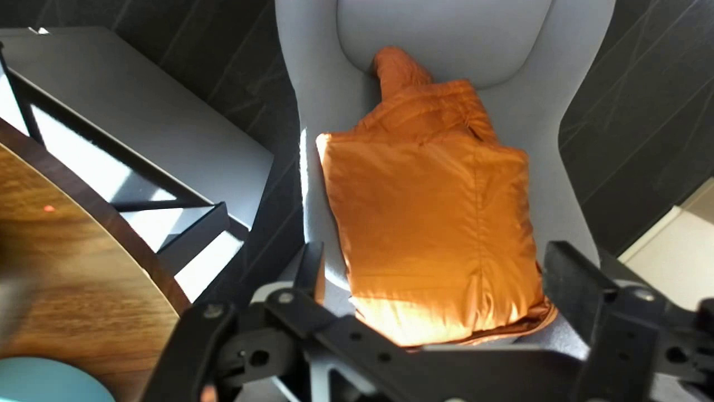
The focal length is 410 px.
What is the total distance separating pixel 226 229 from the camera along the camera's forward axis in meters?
0.755

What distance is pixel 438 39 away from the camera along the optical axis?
900 mm

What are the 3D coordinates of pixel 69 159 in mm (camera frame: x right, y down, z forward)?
(-486, -74, 684)

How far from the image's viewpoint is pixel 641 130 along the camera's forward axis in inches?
59.31

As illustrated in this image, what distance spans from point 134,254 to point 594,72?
152.4cm

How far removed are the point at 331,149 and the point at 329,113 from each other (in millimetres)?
176

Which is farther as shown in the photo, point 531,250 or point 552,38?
point 552,38

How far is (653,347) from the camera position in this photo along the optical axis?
0.289 feet

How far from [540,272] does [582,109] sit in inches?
40.40

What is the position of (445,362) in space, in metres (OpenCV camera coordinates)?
(0.019, 0.035, 0.090)

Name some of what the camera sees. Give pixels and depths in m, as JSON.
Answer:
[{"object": "jersey", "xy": [424, 207], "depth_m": 0.645}]

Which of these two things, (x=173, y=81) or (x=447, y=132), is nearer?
(x=447, y=132)

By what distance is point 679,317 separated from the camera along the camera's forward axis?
11.4cm

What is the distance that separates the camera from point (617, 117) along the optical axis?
1471 mm

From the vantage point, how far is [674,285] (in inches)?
63.67

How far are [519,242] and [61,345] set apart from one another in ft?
1.909

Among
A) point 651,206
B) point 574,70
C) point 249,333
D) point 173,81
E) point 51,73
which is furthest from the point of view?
point 651,206

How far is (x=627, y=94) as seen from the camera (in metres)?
1.433
